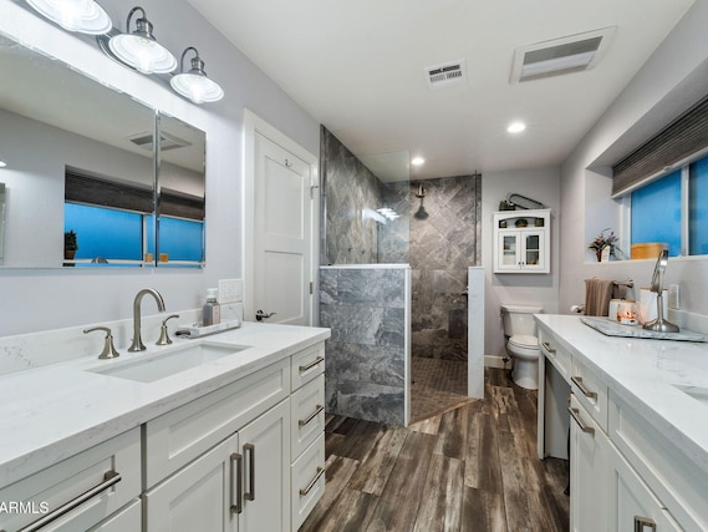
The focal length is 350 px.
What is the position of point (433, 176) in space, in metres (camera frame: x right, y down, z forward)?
(0.93, -1.05, 4.14)

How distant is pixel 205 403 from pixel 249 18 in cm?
168

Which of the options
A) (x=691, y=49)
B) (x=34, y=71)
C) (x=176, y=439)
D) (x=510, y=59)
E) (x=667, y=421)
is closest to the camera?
(x=667, y=421)

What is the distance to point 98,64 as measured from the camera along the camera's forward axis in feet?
4.12

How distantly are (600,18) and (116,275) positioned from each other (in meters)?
2.33

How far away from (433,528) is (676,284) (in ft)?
5.32

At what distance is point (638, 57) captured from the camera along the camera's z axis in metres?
1.86

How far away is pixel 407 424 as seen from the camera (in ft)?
8.20

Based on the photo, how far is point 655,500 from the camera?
0.85m

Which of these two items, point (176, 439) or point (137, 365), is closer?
point (176, 439)

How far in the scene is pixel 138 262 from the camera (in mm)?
1378

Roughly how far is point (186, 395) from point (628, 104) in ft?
8.86

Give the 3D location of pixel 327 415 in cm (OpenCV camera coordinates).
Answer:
(-20, 113, 267)

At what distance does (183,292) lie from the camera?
1.56 metres

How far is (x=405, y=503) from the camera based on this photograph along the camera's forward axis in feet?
5.67

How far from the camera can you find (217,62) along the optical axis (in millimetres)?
1737

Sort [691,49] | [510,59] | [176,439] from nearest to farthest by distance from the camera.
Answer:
[176,439], [691,49], [510,59]

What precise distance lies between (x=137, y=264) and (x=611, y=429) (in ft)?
5.67

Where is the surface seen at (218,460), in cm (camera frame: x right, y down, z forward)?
(-40, 58, 106)

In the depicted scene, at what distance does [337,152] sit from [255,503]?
2.56 m

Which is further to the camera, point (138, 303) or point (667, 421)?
point (138, 303)

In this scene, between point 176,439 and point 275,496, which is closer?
point 176,439

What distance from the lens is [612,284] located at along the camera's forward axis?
2253mm
